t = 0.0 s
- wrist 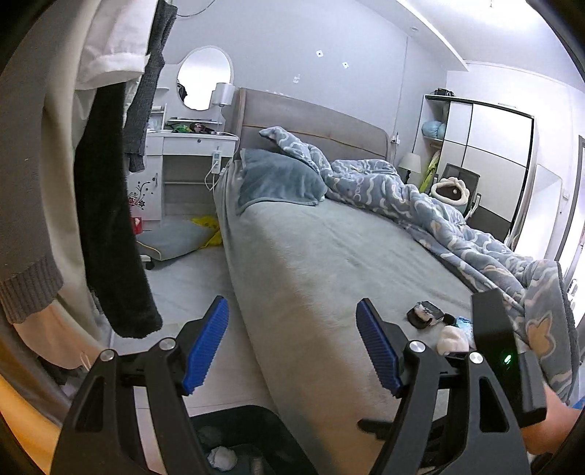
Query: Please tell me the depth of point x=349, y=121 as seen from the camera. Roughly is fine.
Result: around 177 centimetres
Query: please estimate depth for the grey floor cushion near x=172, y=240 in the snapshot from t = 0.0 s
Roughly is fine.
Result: around 111 centimetres
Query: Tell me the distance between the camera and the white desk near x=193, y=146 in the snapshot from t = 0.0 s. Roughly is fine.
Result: around 123 centimetres
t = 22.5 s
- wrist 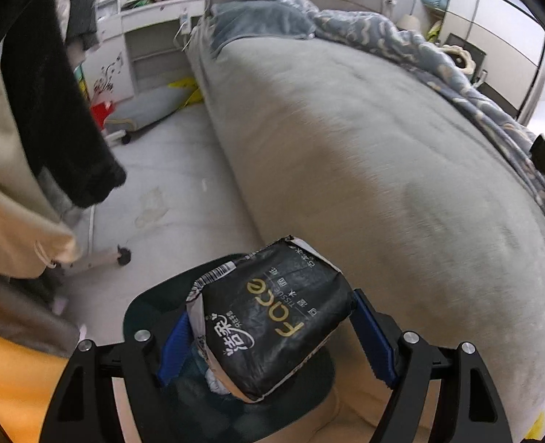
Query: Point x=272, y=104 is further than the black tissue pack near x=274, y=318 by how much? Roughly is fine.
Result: around 27 centimetres
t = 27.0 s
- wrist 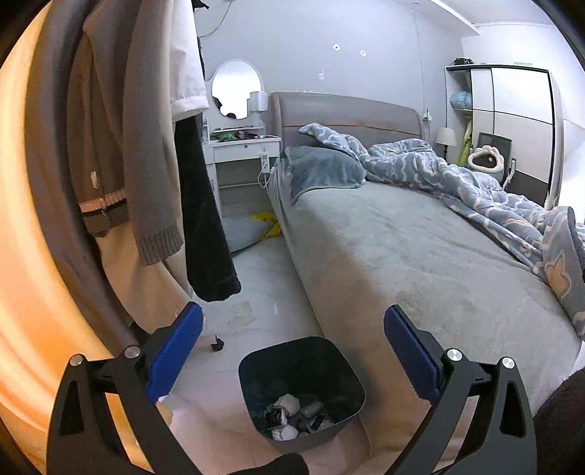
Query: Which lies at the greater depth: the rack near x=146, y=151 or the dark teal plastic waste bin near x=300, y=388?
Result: the dark teal plastic waste bin
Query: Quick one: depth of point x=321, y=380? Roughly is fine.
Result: around 52 centimetres
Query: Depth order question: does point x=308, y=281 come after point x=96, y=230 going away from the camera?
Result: yes
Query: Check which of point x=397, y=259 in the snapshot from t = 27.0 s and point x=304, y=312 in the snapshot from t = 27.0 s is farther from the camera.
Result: point x=304, y=312 in the snapshot from t = 27.0 s
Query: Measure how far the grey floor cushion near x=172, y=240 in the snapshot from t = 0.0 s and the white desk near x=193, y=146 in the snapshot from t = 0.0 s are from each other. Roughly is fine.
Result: around 60 centimetres
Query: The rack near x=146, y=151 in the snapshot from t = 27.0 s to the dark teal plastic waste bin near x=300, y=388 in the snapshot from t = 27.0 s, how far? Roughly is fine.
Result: around 69 centimetres
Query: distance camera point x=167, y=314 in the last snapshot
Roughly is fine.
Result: around 46 centimetres
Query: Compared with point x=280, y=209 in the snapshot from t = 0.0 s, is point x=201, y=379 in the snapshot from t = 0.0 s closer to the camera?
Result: yes
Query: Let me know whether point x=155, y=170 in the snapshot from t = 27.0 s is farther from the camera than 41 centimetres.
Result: no
